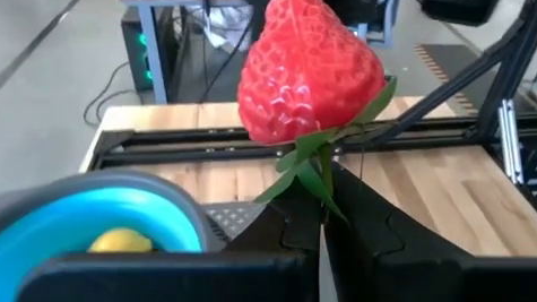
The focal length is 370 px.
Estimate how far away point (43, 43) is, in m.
2.871
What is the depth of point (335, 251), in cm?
8.7
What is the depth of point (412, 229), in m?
0.066
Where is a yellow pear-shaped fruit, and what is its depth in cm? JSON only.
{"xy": [120, 240], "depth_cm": 32.7}
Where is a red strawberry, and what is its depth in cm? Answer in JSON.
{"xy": [313, 79], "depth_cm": 7.4}
